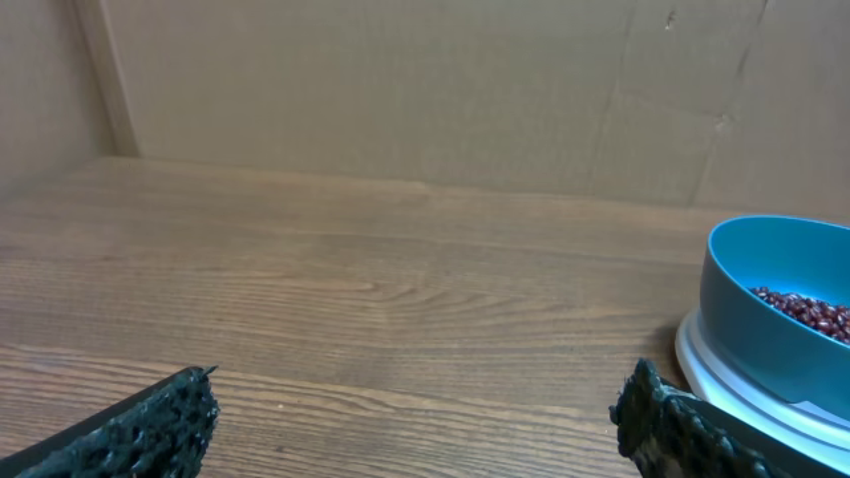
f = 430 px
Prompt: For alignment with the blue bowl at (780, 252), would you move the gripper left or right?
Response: Right.

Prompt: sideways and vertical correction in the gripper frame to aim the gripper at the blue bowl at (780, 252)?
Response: Right by 0.279 meters, down by 0.085 meters.

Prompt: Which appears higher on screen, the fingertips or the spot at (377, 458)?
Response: The fingertips.

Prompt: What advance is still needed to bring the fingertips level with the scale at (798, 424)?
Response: Around 0.109 meters.

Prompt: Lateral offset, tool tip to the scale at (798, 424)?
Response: Right by 0.221 meters.

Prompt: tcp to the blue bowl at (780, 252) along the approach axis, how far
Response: Around 0.227 meters.

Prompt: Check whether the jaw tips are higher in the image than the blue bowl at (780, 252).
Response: No.

